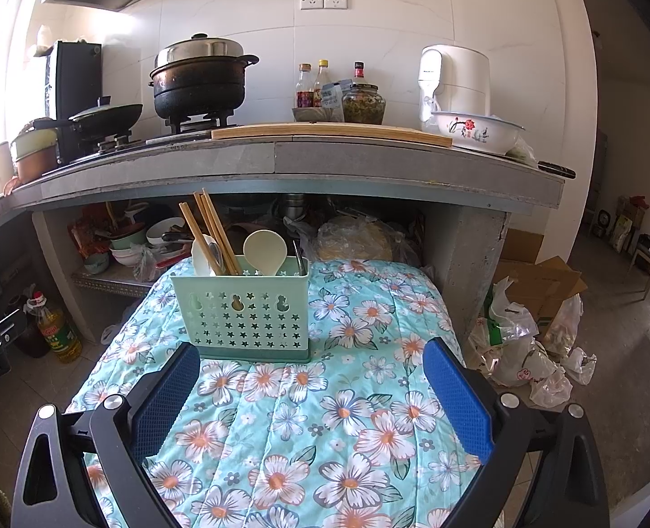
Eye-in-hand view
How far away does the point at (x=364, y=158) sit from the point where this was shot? 449 mm
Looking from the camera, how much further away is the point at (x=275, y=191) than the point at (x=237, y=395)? 197 mm
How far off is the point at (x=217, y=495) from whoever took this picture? 204 mm
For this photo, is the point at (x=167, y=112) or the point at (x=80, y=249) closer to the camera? the point at (x=167, y=112)
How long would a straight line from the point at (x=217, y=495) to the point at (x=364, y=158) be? 528 mm
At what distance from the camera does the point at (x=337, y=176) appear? 467 mm
